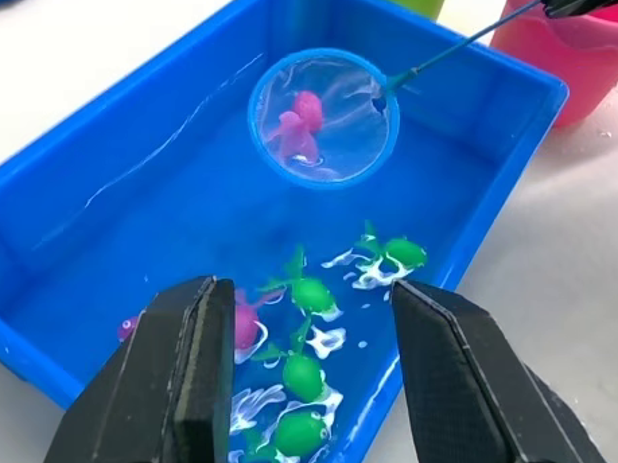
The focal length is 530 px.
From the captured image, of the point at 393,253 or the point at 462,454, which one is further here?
the point at 393,253

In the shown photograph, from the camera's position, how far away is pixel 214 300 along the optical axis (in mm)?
80

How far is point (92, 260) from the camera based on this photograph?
27.9 centimetres

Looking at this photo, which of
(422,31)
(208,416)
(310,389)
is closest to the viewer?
(208,416)

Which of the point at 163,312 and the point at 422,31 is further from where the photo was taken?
the point at 422,31

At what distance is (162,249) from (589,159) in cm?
32.0

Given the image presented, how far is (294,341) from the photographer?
26.0 centimetres

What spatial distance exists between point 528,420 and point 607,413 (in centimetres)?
27.5

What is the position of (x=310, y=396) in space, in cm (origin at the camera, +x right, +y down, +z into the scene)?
(0.0, 7.6, 24.2)

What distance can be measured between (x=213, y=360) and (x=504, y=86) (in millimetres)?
303

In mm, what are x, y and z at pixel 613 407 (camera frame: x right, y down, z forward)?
(167, 97, 289)

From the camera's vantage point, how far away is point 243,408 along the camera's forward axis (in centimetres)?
23.7

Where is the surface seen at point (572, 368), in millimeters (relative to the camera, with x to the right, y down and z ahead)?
(149, 77, 300)

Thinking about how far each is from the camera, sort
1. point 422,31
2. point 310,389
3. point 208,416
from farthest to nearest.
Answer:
point 422,31 → point 310,389 → point 208,416

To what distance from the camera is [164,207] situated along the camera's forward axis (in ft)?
0.998

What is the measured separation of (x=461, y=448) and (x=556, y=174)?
14.46 inches

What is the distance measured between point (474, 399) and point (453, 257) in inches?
6.47

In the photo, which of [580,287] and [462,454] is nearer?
[462,454]

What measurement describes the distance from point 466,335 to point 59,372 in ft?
0.525

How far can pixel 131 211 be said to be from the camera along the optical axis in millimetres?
298

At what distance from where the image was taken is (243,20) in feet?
1.066

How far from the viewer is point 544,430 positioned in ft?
0.196

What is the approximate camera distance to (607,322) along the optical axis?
0.323 m
